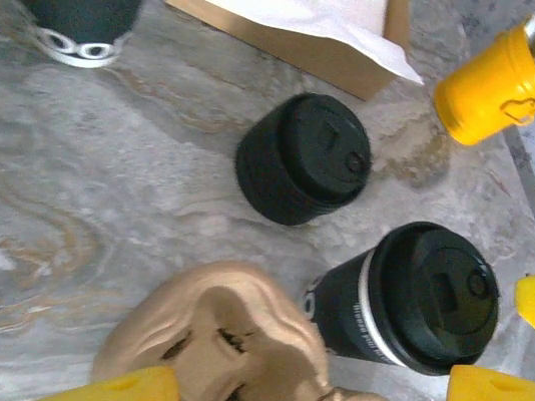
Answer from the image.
Q1. From the camera's perspective, should a hand pushing the cup at 84,34 sideways away from the gripper start on its right or left side?
A. right
B. left
A1. A

Q2. Suppose the right side of the image were blacked out. Would the cup at 84,34 be hidden?
A. no
B. yes
A2. A

